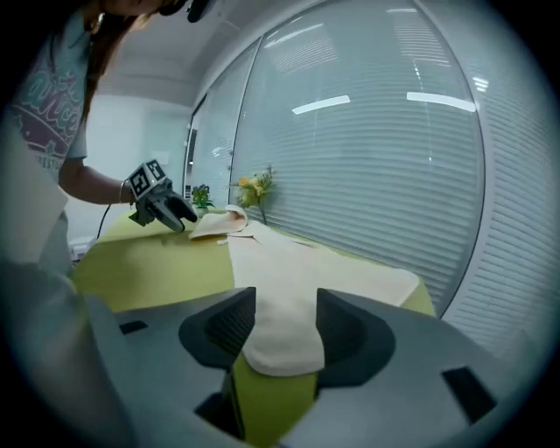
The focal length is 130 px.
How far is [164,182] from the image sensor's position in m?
0.269

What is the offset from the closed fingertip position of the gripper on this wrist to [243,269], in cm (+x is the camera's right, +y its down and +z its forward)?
(-5.1, 1.3, 8.3)

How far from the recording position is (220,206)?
35.55 inches

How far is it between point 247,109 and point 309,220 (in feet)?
2.557

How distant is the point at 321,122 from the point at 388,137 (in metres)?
0.231

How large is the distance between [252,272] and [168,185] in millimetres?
330

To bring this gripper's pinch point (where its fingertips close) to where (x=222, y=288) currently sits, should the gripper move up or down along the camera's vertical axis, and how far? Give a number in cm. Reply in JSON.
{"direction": "down", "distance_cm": 3.2}

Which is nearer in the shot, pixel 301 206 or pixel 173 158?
pixel 301 206

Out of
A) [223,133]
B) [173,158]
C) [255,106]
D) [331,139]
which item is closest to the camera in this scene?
[331,139]

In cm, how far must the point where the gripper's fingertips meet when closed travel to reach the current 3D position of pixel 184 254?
23.3

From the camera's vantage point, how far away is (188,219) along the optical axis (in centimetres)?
33.4

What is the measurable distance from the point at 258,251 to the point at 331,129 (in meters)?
0.439

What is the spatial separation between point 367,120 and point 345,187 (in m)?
0.220

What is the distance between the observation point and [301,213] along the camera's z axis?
0.481 meters

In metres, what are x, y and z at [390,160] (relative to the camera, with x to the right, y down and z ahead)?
(0.286, -0.171, 0.271)

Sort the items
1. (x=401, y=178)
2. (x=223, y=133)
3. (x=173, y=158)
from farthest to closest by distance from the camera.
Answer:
1. (x=173, y=158)
2. (x=223, y=133)
3. (x=401, y=178)

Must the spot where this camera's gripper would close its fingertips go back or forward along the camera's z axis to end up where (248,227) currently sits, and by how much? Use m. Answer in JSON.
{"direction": "forward", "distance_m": 0.295}

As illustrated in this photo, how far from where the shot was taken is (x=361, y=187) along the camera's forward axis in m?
0.336

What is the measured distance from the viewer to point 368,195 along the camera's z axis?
325 millimetres

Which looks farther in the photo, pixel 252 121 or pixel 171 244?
pixel 252 121

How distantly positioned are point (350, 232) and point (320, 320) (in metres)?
0.332

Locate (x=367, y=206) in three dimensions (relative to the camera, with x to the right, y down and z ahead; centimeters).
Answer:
(23.6, -5.2, 33.2)

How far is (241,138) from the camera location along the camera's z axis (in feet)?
2.284

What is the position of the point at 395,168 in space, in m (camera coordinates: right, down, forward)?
(0.293, -0.148, 0.267)

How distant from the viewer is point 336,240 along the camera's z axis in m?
0.400

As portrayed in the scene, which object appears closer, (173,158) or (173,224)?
(173,224)

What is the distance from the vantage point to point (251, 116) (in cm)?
62.2
